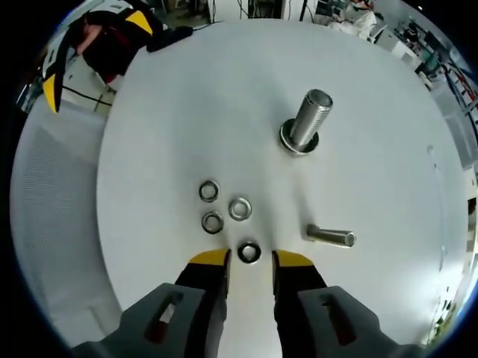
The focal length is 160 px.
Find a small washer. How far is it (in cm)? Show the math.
Position in the image: (240, 206)
Edge pixels: (240, 197), (240, 221)
Apparent size = 221 - 197 = 24 px
True size ~ 2.0 cm
Distance from the camera = focal length * true size / apparent size = 160 * 2.0 / 24 = 13.3 cm
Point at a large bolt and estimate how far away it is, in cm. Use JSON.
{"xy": [297, 134], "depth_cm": 11.7}
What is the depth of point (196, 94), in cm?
16.6
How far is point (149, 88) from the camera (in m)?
0.176
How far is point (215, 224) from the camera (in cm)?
13.0
